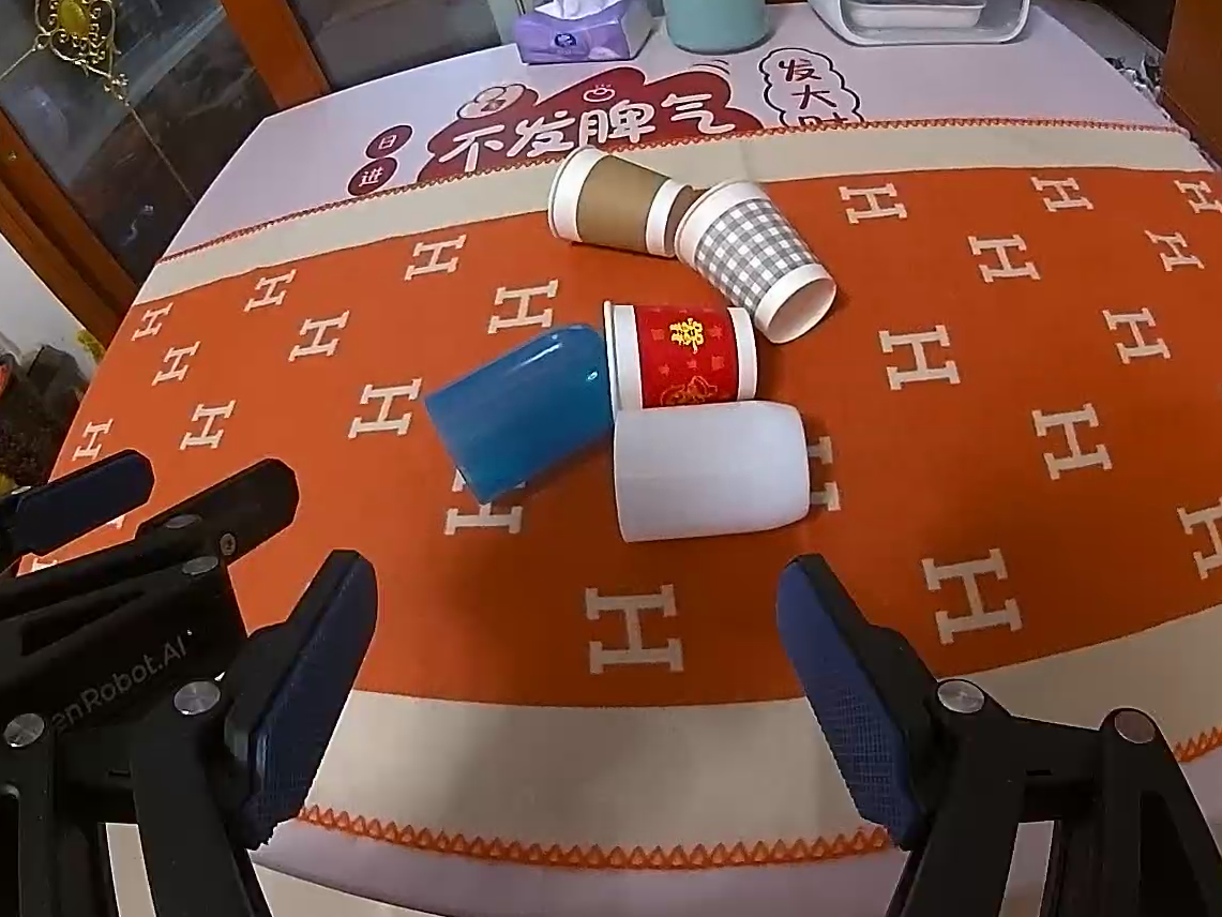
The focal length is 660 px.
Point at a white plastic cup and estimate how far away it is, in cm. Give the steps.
Position in the image: (710, 468)
Edge pixels: (614, 477), (807, 463)
Span in the image = √((807 - 614)² + (477 - 463)²) = 194 px
Real span ≈ 9.2 cm
Depth = focal length · real span / span in the image = 660 · 9.2 / 194 = 31.3 cm
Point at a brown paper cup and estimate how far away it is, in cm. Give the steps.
Position in the image: (609, 203)
Edge pixels: (604, 246), (635, 162)
Span in the image = √((635 - 604)² + (246 - 162)²) = 90 px
Real span ≈ 6.4 cm
Depth = focal length · real span / span in the image = 660 · 6.4 / 90 = 46.9 cm
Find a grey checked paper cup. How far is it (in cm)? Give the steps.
Position in the image: (735, 236)
Edge pixels: (698, 201), (818, 322)
Span in the image = √((818 - 698)² + (322 - 201)²) = 170 px
Real span ≈ 10.5 cm
Depth = focal length · real span / span in the image = 660 · 10.5 / 170 = 40.8 cm
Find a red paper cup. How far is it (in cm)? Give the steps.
Position in the image: (668, 357)
Edge pixels: (608, 356), (755, 345)
Span in the image = √((755 - 608)² + (356 - 345)²) = 147 px
Real span ≈ 7.9 cm
Depth = focal length · real span / span in the image = 660 · 7.9 / 147 = 35.5 cm
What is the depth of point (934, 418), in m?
0.340
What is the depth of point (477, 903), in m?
0.248
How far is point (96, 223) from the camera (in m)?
1.081
